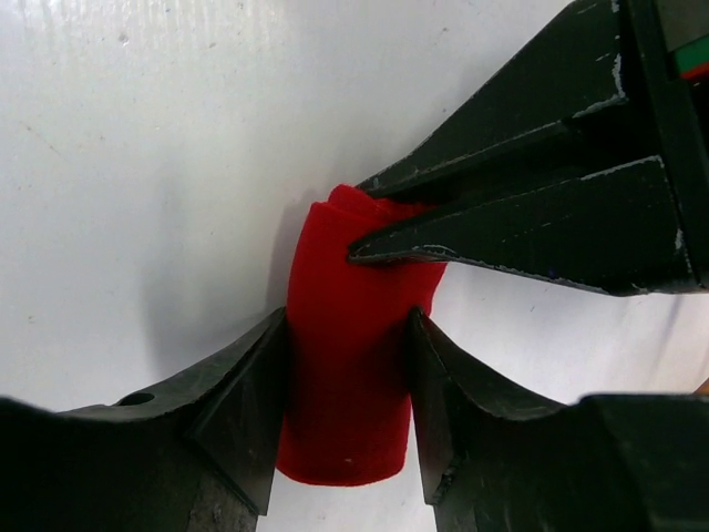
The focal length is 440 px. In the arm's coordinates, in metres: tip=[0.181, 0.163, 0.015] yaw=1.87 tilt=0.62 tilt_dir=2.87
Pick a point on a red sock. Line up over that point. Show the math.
Red sock: at (348, 412)
Going straight down, the gripper lands at: (347, 317)
Offset right in the image ≈ -0.008 m
Offset up in the image ≈ -0.019 m
Image right, in the arm's axes = (cos(yaw), sin(yaw)) = (cos(1.87), sin(1.87)) = (-0.295, 0.956)
Image up, in the arm's axes = (-sin(yaw), cos(yaw)) = (-0.956, -0.295)
Move = offset right * image right + offset up * image up = -0.008 * (-0.295, 0.956) + (-0.019) * (-0.956, -0.295) = (0.021, -0.002) m
New position = tip + move = (0.181, 0.163) + (0.021, -0.002) = (0.202, 0.161) m
Length of the move = sqrt(0.021^2 + (-0.002)^2) = 0.021 m
Lined up before moving (within 0.02 m)? 0.021 >= 0.02, so no
